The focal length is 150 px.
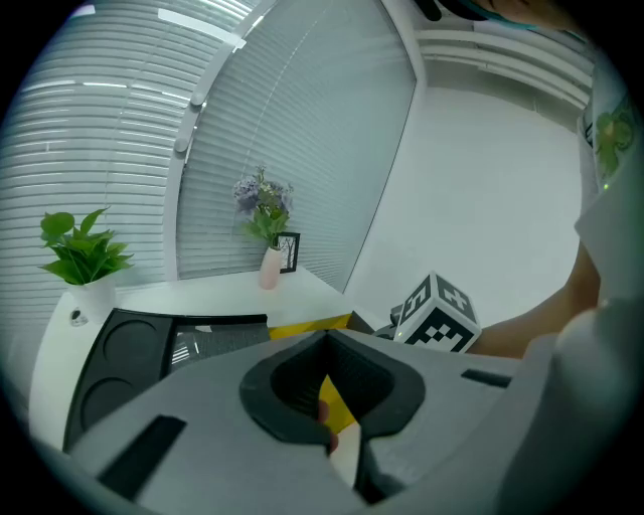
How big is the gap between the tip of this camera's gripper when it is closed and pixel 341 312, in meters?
0.365

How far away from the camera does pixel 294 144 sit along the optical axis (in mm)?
433

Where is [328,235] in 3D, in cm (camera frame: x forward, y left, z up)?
(79.2, -2.9, 11.1)

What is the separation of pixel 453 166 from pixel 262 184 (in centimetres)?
118.8

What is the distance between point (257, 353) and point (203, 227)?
429mm

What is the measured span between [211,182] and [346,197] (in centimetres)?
61.8

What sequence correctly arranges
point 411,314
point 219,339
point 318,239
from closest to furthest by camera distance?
point 411,314, point 219,339, point 318,239

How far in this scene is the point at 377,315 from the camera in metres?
1.131

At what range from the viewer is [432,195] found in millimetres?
851

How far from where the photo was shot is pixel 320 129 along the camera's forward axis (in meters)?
0.469

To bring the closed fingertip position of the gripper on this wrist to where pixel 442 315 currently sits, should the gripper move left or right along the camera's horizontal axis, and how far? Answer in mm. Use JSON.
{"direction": "right", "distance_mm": 98}

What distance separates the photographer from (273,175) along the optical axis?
0.437m

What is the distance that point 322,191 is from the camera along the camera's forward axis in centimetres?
62.4

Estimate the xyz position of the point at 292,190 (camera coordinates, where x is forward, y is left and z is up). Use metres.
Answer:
(0.370, 0.079, 0.172)

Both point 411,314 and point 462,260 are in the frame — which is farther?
point 462,260

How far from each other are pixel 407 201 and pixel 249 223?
103.0 centimetres

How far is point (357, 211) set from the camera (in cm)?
90.4

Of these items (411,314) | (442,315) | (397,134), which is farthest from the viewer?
(397,134)

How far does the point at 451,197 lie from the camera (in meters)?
0.781

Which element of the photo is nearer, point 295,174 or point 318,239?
point 295,174

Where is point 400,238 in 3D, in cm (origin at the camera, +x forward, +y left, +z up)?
(100.3, -55.1, 12.7)

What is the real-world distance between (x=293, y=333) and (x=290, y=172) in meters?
0.486

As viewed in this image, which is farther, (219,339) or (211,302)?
(211,302)

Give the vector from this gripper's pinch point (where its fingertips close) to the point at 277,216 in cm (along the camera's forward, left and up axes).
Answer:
(22.3, 11.3, 14.5)

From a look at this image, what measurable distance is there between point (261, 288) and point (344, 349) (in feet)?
1.350

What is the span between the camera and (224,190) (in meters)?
0.354

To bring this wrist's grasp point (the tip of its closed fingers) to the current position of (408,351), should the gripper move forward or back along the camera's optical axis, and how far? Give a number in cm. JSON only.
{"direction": "back", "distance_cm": 4.3}
